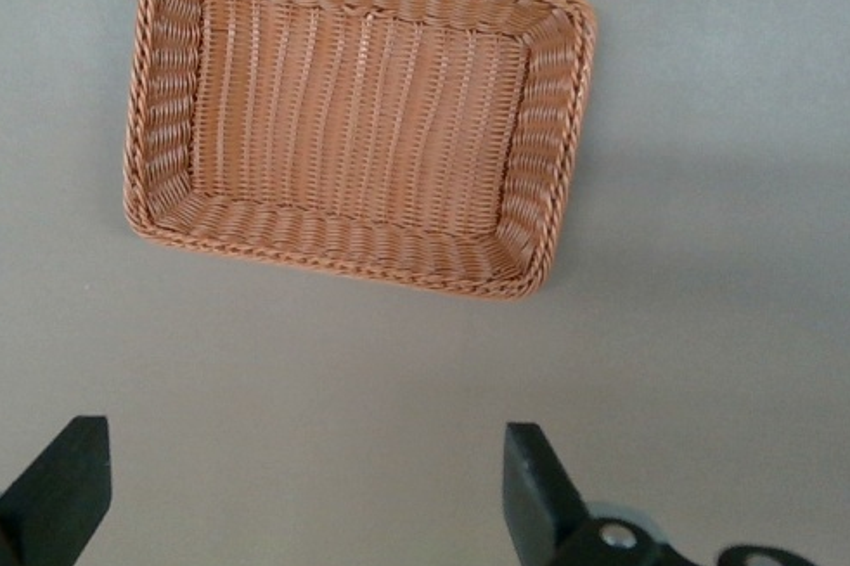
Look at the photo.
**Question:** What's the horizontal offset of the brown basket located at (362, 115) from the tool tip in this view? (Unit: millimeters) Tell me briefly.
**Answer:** 20mm right to line up with the brown basket located at (362, 115).

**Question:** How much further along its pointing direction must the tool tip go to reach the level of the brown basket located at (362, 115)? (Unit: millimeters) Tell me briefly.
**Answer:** Roughly 418mm.

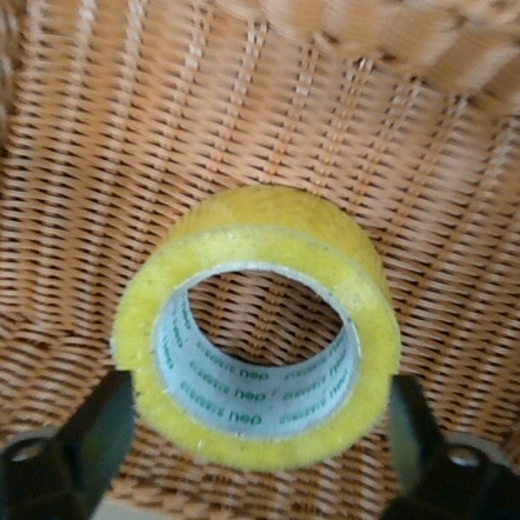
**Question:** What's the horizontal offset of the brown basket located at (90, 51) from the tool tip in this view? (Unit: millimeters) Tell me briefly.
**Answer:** 76mm left to line up with the brown basket located at (90, 51).

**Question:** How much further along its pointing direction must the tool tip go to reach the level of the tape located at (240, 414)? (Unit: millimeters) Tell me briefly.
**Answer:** Roughly 55mm.

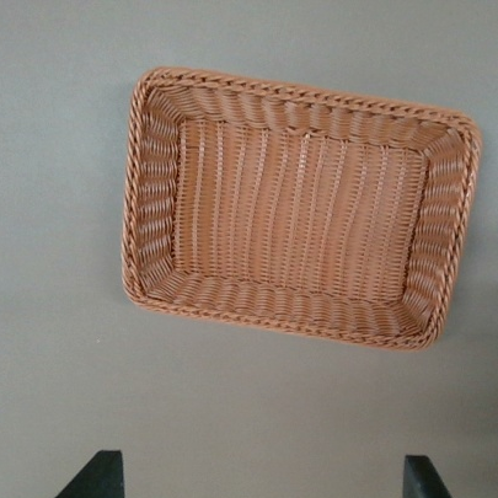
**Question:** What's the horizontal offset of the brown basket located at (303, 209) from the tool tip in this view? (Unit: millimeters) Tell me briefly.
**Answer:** 20mm right to line up with the brown basket located at (303, 209).

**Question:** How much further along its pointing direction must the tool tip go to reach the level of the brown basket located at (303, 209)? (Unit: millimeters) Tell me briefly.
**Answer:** Roughly 384mm.

